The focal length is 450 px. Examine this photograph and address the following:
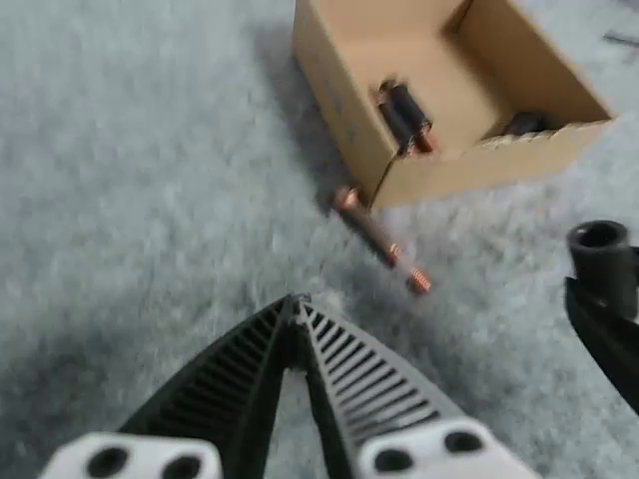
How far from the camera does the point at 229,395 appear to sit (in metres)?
0.090

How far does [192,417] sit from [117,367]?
0.141 metres

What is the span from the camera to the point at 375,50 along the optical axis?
35.8cm

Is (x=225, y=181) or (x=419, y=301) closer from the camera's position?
(x=419, y=301)

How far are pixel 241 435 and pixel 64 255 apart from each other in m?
0.192

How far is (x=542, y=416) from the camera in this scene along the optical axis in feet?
0.725

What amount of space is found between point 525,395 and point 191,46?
0.324 metres

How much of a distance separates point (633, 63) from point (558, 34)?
75 millimetres

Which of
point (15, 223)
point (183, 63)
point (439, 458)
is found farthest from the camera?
point (183, 63)

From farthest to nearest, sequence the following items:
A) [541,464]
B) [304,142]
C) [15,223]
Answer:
[304,142], [15,223], [541,464]

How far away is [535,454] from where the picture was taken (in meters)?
0.211

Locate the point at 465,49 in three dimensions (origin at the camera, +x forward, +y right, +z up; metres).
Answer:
(0.379, 0.123, 0.160)

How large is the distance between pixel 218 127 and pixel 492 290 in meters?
0.200

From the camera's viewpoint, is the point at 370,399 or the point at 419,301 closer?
the point at 370,399

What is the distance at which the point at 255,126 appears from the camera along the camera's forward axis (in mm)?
305

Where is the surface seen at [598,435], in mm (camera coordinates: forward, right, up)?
(220, 137, -96)

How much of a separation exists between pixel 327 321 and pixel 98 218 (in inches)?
7.16

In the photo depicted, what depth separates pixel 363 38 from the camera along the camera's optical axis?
1.136 ft

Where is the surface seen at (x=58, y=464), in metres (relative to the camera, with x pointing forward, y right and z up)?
(0.069, -0.040, -0.034)

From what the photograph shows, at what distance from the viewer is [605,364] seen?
144 mm

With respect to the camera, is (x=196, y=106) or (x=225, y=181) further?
(x=196, y=106)

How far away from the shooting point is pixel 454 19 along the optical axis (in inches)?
14.50

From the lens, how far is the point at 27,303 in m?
0.214
